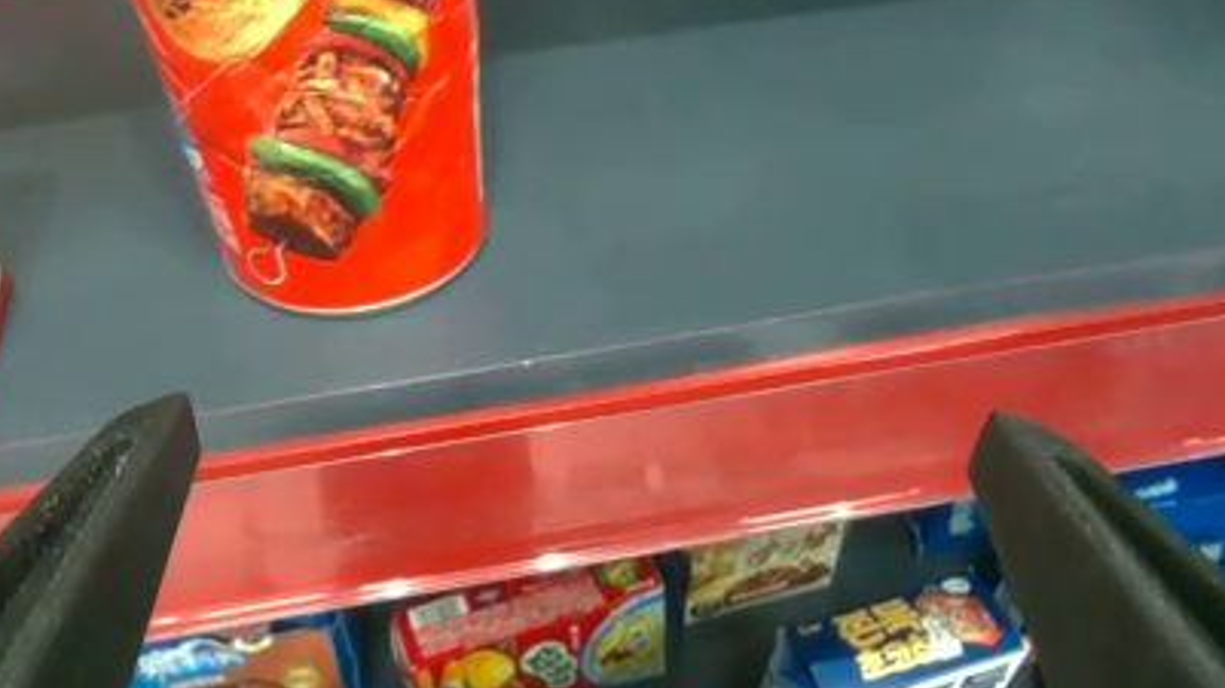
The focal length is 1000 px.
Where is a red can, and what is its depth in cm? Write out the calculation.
Location: (307, 102)
Opposite edges: (182, 125), (478, 114)
Apparent span = √((478 - 182)² + (125 - 114)²) = 296 px
Real span ≈ 6.2 cm
Distance = focal length × real span / apparent span = 1000 × 6.2 / 296 = 20.9 cm
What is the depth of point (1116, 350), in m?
0.215
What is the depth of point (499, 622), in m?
0.531
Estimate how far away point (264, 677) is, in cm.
55.6
